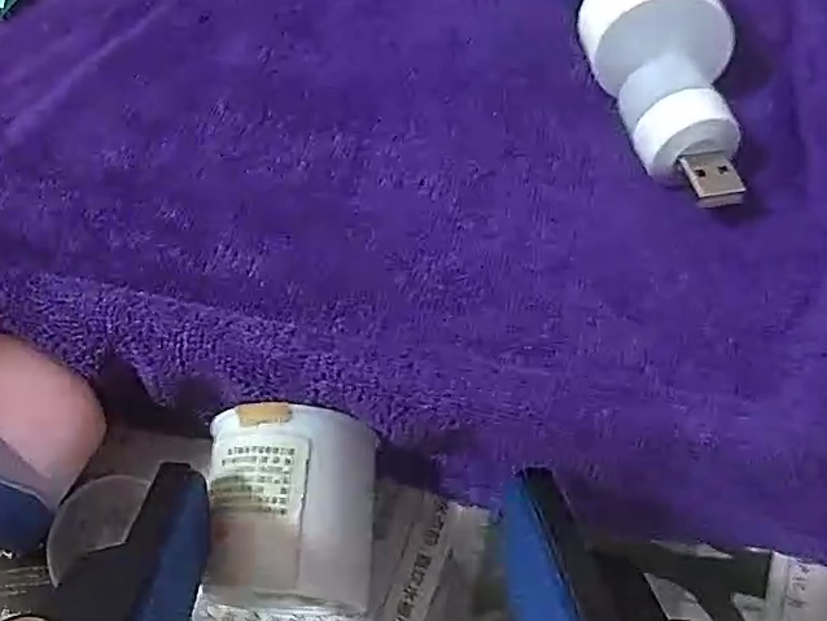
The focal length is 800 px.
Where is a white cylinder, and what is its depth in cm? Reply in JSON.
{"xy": [292, 475], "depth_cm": 12.1}
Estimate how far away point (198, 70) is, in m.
0.210
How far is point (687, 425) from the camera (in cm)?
10.6
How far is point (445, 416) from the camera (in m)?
0.117
